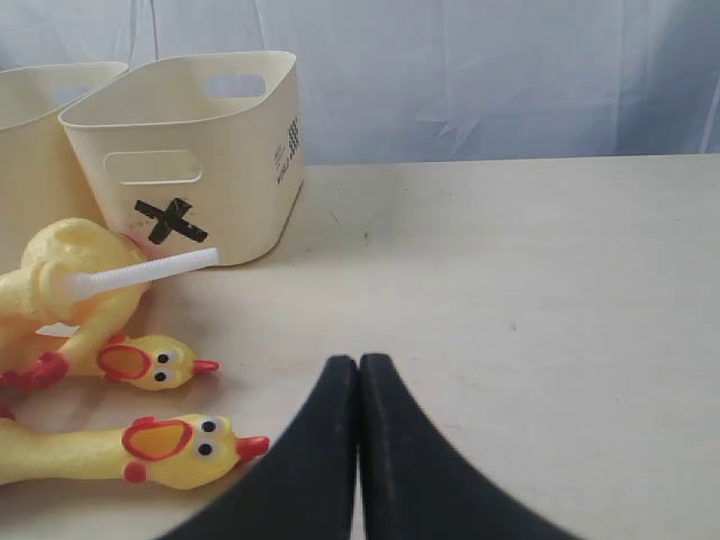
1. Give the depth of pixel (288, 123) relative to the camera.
56.3 cm from the camera.
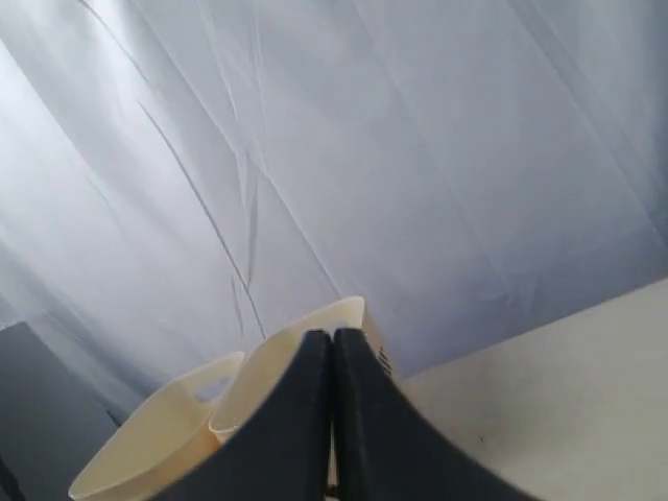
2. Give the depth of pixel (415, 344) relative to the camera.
86.2 cm from the camera.
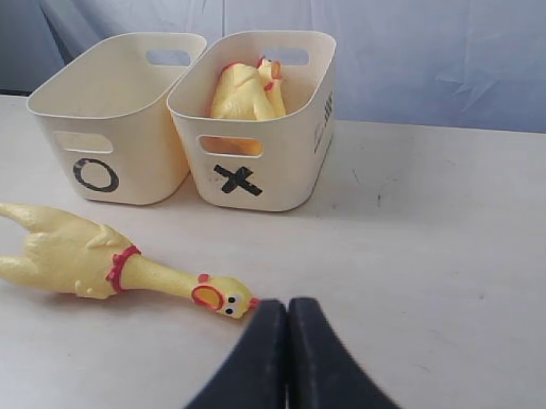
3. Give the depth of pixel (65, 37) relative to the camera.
113.5 cm from the camera.
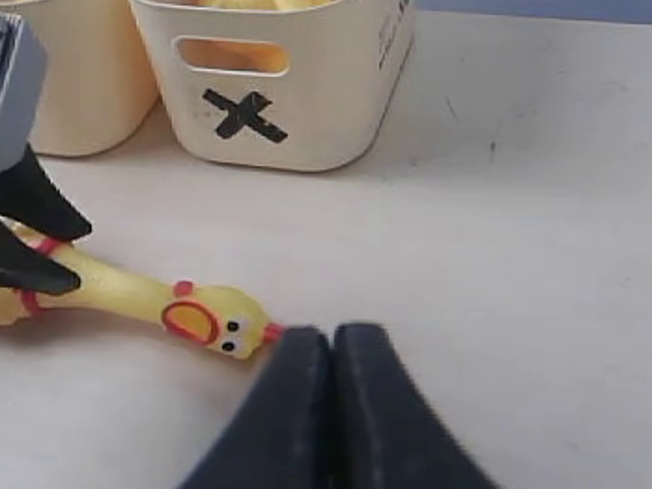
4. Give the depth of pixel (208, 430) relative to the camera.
54.0 cm from the camera.
